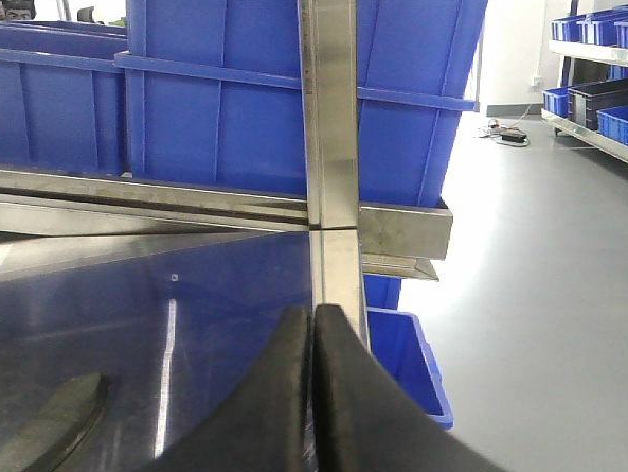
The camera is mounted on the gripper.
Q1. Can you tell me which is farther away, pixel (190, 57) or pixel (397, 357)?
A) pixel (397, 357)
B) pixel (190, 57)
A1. A

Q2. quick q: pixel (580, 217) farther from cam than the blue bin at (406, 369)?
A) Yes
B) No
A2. A

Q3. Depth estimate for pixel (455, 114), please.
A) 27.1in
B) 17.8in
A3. A

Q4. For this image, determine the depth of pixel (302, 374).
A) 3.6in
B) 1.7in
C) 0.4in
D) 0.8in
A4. A

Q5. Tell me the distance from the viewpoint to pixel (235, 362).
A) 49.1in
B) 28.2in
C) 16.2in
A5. C

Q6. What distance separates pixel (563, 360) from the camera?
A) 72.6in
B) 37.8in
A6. A

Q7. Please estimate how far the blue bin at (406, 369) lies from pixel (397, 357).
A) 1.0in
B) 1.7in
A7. B

